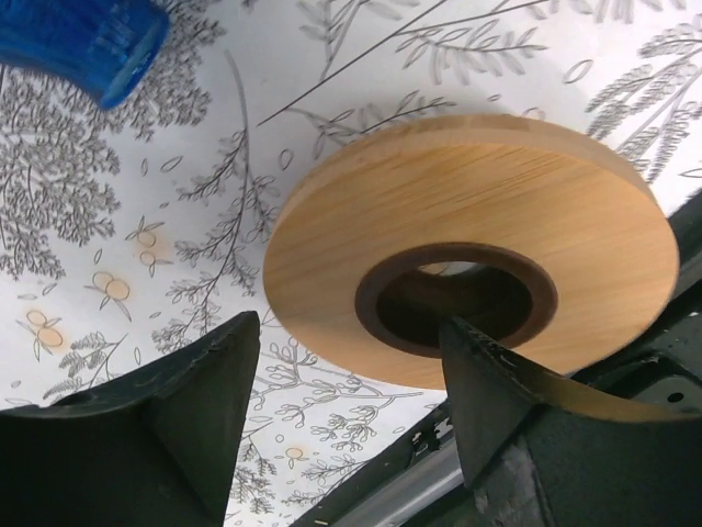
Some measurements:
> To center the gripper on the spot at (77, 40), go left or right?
Measured against the claw, the spot at (77, 40) lies left.
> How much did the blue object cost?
I can't tell its price from the photo.
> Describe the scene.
A round, light wooden piece with a dark-rimmed hole in its middle is near the black gripper fingers. Beneath it is a white surface printed with dark line drawings of leafy branches and a few small orange fruits. Part of a translucent blue object shows in the top left corner.
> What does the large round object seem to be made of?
Light-colored wood.
